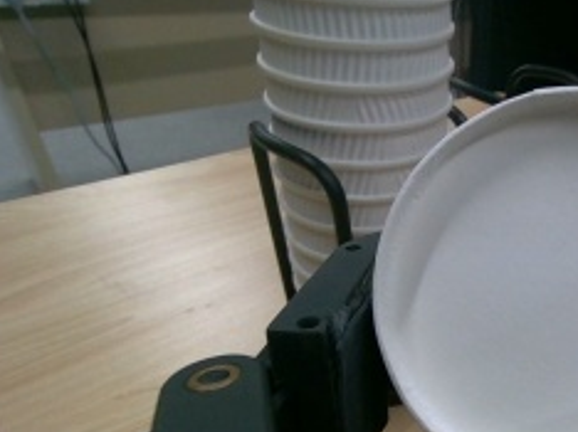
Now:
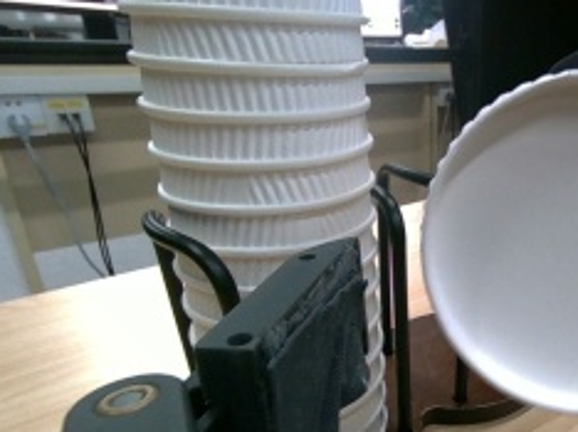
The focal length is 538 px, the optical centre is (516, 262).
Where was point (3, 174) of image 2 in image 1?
[0, 46]
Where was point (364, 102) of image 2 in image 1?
[450, 29]
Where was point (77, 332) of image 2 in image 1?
[146, 220]
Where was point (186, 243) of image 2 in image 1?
[301, 155]
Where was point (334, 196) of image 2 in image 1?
[424, 117]
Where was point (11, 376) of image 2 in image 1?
[100, 258]
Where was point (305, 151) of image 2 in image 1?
[405, 76]
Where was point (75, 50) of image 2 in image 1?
out of view
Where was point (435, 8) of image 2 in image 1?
out of view
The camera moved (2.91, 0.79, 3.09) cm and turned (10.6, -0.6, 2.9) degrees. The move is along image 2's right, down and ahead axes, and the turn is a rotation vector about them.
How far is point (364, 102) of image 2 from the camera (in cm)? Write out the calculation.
Same point in image 1: (450, 29)
Lens distortion: small
Corrected for the turn = (450, 29) rotated by (-10.6, 0.6, -2.9) degrees = (451, 143)
Disparity in x = 451 - 364 = 87 px
Pixels from centre = 451 - 516 = -65 px
Depth = (focal length * move right - pixels from centre * move ahead) / disparity = (538 * 2.91 - (-65) * 3.09) / 87 = (1565.58 - (-200.85)) / 87 = 1766.43 / 87 = 20.3 cm
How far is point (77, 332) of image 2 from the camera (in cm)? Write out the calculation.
Same point in image 1: (146, 220)
Lens distortion: small
Corrected for the turn = (146, 220) rotated by (-10.6, 0.6, -2.9) degrees = (153, 338)
Disparity in x = 153 - 77 = 76 px
Pixels from centre = 153 - 516 = -363 px
Depth = (focal length * move right - pixels from centre * move ahead) / disparity = (538 * 2.91 - (-363) * 3.09) / 76 = (1565.58 - (-1121.67)) / 76 = 2687.25 / 76 = 35.4 cm
